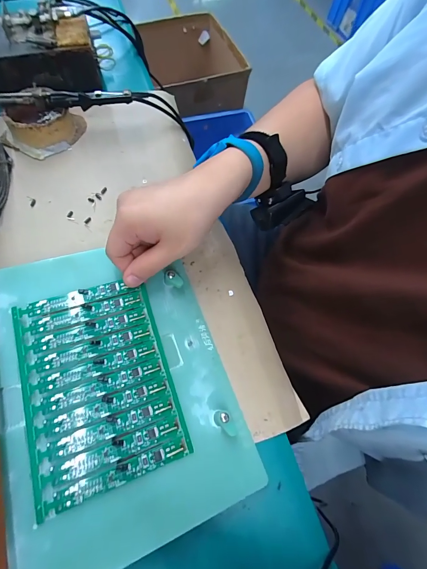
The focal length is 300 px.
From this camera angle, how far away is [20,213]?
0.353 m

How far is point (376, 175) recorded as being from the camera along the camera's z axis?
240mm

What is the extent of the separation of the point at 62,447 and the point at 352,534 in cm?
106.8

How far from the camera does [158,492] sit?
0.828 ft

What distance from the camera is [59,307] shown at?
0.910 feet

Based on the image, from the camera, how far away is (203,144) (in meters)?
1.109

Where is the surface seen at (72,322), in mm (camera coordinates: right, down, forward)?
(-133, 31, 276)

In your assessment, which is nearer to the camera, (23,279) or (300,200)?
(23,279)

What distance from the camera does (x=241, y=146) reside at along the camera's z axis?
308mm

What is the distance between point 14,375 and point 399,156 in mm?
350

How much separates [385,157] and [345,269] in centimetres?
9.6

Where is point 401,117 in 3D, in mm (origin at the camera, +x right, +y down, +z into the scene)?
(134, -123, 217)

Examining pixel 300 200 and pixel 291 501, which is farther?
pixel 300 200

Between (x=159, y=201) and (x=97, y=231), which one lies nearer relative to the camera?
(x=159, y=201)

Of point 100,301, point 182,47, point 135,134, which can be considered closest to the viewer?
point 100,301

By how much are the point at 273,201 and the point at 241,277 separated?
0.096 metres

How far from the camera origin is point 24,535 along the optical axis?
22.3 centimetres

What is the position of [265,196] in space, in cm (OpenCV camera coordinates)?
(5.9, -10.8, 35.2)

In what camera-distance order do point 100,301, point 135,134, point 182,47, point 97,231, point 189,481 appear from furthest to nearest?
point 182,47
point 135,134
point 97,231
point 100,301
point 189,481

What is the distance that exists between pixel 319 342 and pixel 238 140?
0.741ft

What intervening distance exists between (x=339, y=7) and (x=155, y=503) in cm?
235.9

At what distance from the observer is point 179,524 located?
250 mm

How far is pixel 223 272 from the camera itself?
34.9cm
